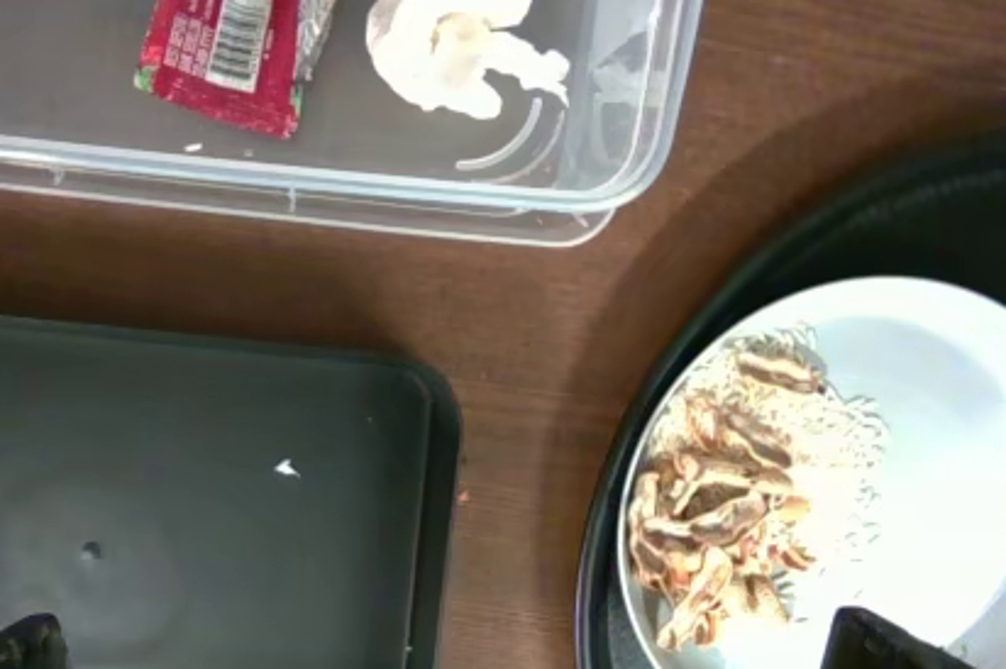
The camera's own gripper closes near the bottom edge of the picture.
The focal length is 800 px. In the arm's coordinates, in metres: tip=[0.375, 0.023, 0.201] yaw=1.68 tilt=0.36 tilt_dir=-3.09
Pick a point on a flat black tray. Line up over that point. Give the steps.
Flat black tray: at (111, 521)
Spot straight below the gripper: (438, 414)
Offset right in the image ≈ -0.124 m
Offset up in the image ≈ -0.042 m
Image right, in the arm's axes = (cos(yaw), sin(yaw)) = (cos(1.68), sin(1.68)) = (-0.109, 0.994)
Image up, in the arm's axes = (-sin(yaw), cos(yaw)) = (-0.994, -0.109)
Move = offset right × image right + offset up × image up = -0.124 × (-0.109, 0.994) + (-0.042) × (-0.994, -0.109) = (0.055, -0.119) m
New position = tip + move = (0.375, 0.023) + (0.055, -0.119) = (0.430, -0.096) m
Distance to move = √(0.055² + (-0.119)²) = 0.131 m
Lined up already (within 0.02 m)? 0.131 ≥ 0.02, so no
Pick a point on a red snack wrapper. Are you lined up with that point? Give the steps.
Red snack wrapper: at (238, 6)
Spot straight below the gripper: (438, 414)
Offset right in the image ≈ -0.068 m
Offset up in the image ≈ 0.139 m
Image right, in the arm's axes = (cos(yaw), sin(yaw)) = (cos(1.68), sin(1.68)) = (-0.109, 0.994)
Image up, in the arm's axes = (-sin(yaw), cos(yaw)) = (-0.994, -0.109)
Move = offset right × image right + offset up × image up = -0.068 × (-0.109, 0.994) + 0.139 × (-0.994, -0.109) = (-0.131, -0.083) m
New position = tip + move = (0.375, 0.023) + (-0.131, -0.083) = (0.244, -0.060) m
Distance to move = √((-0.131)² + (-0.083)²) = 0.155 m
Lined up (within 0.02 m)? 0.155 ≥ 0.02, so no
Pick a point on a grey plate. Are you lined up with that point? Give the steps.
Grey plate: at (963, 496)
Spot straight below the gripper: (438, 414)
Offset right in the image ≈ 0.204 m
Offset up in the image ≈ -0.031 m
Image right, in the arm's axes = (cos(yaw), sin(yaw)) = (cos(1.68), sin(1.68)) = (-0.109, 0.994)
Image up, in the arm's axes = (-sin(yaw), cos(yaw)) = (-0.994, -0.109)
Move = offset right × image right + offset up × image up = 0.204 × (-0.109, 0.994) + (-0.031) × (-0.994, -0.109) = (0.009, 0.206) m
New position = tip + move = (0.375, 0.023) + (0.009, 0.206) = (0.384, 0.229) m
Distance to move = √(0.009² + 0.206²) = 0.206 m
Lined up (within 0.02 m)? 0.206 ≥ 0.02, so no
